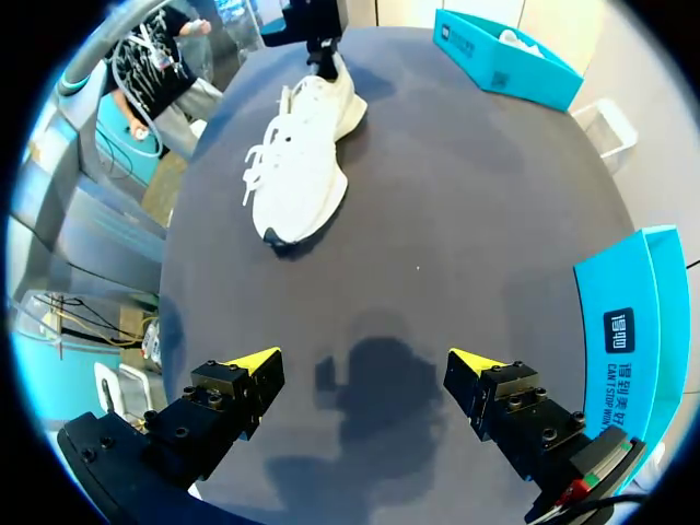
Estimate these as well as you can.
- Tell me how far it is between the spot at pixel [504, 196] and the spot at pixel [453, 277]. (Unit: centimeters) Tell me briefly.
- From the spot at pixel [504, 196] to the spot at pixel [453, 277] it is 14.9cm.
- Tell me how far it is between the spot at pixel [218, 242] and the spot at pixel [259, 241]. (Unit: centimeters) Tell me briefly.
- From the spot at pixel [218, 242] to the spot at pixel [259, 241] it is 7.4cm.
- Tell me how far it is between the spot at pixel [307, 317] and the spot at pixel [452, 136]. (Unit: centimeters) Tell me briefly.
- From the spot at pixel [307, 317] to the spot at pixel [452, 136] it is 33.6cm.
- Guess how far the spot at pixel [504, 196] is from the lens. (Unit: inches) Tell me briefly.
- The camera is separated from the spot at pixel [504, 196] by 10.6in.
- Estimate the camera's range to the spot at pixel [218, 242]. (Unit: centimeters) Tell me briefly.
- Measured from the camera, the spot at pixel [218, 242] is 27.9cm away.
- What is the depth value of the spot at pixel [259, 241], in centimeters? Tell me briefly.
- The estimated depth of the spot at pixel [259, 241] from the camera is 27.4cm.
